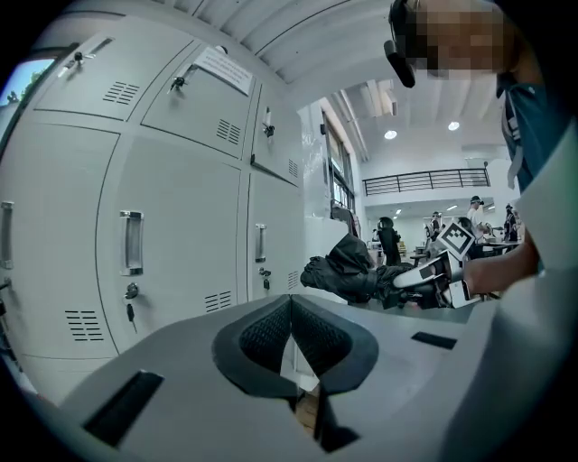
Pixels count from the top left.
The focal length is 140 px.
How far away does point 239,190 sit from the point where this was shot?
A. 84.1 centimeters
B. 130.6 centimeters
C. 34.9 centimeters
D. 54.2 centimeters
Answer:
C
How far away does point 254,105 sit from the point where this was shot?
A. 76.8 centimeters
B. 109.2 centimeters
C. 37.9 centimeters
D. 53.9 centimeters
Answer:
C
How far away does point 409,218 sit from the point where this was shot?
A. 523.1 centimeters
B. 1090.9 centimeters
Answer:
A
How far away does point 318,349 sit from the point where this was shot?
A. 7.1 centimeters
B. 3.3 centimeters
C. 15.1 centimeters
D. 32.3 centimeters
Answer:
A
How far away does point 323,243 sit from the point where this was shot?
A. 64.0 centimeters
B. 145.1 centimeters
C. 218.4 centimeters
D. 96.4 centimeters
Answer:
A
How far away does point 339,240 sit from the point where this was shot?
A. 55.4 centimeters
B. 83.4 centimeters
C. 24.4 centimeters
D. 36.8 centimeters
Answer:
B
